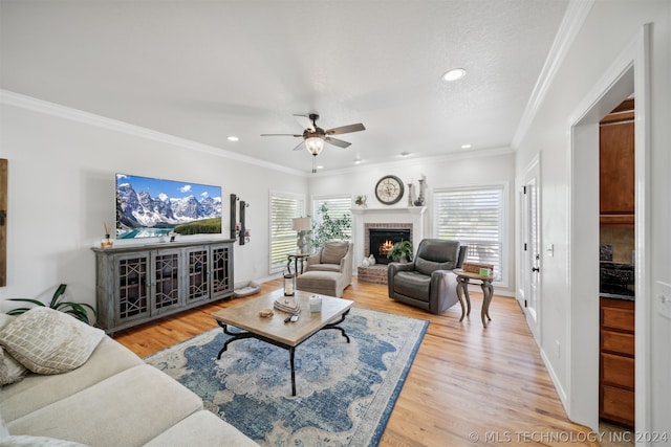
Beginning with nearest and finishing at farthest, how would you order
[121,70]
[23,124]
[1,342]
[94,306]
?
[1,342]
[121,70]
[23,124]
[94,306]

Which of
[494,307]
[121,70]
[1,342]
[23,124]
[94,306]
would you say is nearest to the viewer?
[1,342]

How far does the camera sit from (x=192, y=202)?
12.7 ft

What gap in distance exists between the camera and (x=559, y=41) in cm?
171

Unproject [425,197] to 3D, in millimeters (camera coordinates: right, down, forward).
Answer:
(1836, -537, 5000)

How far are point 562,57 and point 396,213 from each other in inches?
144

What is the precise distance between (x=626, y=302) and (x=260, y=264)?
5017 millimetres

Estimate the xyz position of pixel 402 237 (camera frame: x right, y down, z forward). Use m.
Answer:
(1.44, 0.29, 5.27)

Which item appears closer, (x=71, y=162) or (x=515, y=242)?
(x=71, y=162)

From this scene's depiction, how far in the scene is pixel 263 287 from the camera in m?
4.87

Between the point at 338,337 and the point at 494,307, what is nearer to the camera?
the point at 338,337

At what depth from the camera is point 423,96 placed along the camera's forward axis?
2523mm

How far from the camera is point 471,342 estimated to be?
8.71ft

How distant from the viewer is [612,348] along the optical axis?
1.53m

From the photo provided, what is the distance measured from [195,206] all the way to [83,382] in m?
2.94

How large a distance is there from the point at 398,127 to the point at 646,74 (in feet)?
8.54

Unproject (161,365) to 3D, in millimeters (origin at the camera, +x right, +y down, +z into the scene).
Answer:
(-1591, 1307, 2238)

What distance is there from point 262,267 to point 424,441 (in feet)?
14.2

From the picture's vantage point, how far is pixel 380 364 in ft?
7.36

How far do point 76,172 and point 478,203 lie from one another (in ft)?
19.5

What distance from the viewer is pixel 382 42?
68.6 inches

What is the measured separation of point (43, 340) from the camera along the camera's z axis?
1.45 m
